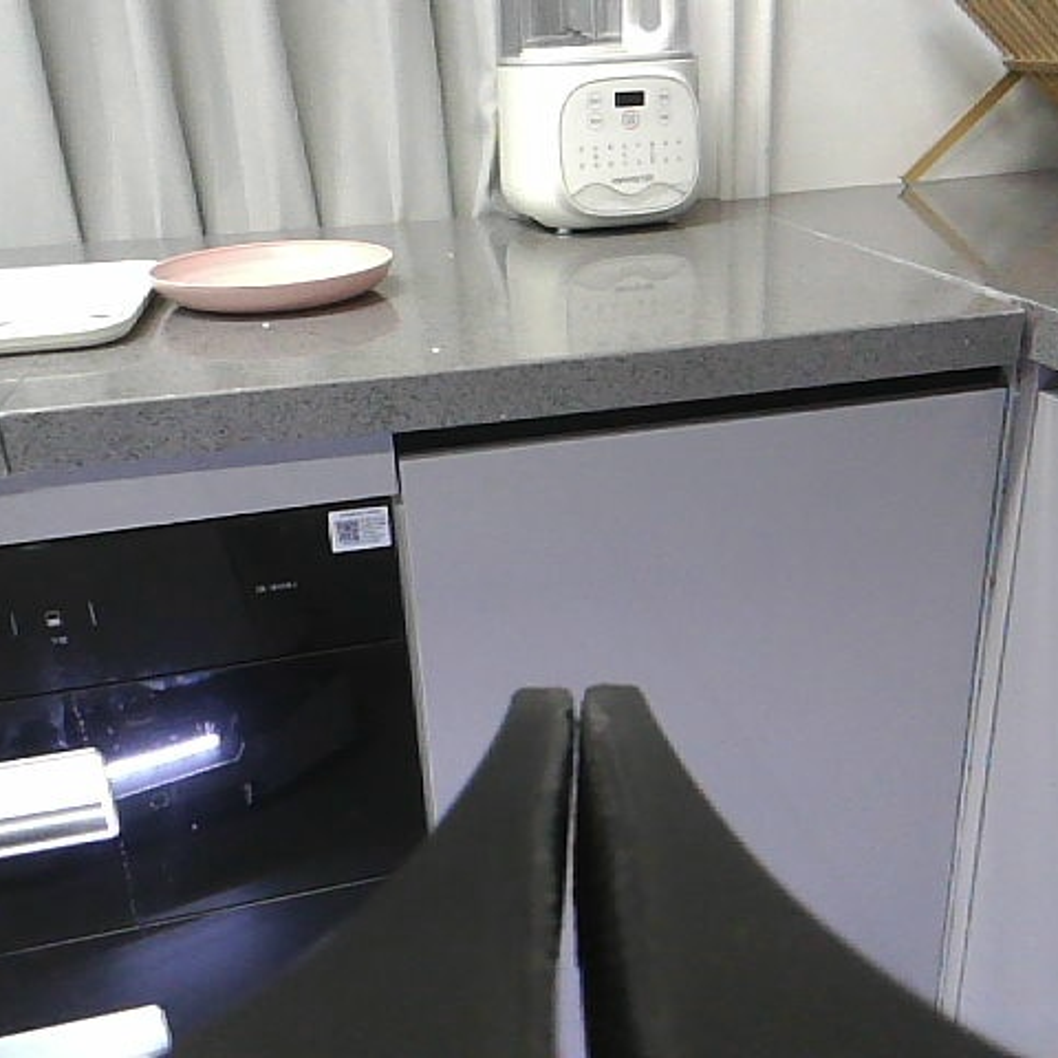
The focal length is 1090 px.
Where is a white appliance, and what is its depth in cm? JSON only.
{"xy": [596, 76], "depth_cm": 107.8}
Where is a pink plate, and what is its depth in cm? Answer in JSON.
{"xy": [283, 285], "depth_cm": 82.6}
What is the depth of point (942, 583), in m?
0.88
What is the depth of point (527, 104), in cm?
112.1
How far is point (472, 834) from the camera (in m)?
0.09
